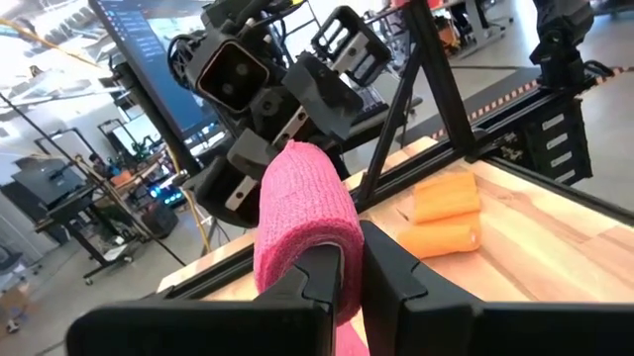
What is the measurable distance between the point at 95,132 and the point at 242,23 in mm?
4952

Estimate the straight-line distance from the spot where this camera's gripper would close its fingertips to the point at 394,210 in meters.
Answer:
0.51

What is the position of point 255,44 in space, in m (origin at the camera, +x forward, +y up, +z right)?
(0.264, 0.112, -0.053)

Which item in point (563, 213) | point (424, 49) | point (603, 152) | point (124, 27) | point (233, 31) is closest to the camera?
point (233, 31)

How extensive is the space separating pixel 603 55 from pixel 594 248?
10.624 ft

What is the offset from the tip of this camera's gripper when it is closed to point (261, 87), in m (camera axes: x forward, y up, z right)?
(0.156, 0.097, -0.059)

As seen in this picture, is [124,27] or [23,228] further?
[23,228]

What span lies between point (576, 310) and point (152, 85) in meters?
0.93

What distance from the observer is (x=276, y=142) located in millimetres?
268

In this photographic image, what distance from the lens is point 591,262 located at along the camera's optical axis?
33.3 centimetres

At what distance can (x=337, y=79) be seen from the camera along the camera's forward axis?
0.26 m

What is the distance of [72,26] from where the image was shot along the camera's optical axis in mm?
3604

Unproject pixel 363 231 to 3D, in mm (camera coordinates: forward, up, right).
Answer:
(95, -15, 13)

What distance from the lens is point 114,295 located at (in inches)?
121.28

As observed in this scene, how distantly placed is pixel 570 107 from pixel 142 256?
4112 mm

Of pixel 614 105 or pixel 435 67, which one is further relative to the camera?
pixel 614 105

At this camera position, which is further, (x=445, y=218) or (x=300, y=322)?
(x=445, y=218)

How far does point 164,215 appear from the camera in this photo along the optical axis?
3.78m

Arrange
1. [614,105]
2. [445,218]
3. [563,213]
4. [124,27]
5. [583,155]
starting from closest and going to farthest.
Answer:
1. [563,213]
2. [445,218]
3. [583,155]
4. [124,27]
5. [614,105]

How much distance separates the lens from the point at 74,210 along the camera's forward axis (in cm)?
341.6

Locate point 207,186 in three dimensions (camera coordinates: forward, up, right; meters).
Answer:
(0.271, -0.004, -0.095)

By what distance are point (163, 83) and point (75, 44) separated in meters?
3.97

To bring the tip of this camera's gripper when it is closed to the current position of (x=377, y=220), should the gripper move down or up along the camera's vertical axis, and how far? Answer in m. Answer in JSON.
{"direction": "down", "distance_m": 0.053}

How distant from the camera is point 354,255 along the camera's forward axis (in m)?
0.09

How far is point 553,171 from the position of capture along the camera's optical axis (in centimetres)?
65.5

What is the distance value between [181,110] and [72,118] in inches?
169.12

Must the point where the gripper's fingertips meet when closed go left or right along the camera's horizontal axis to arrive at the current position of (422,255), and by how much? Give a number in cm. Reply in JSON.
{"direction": "right", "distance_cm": 13.2}
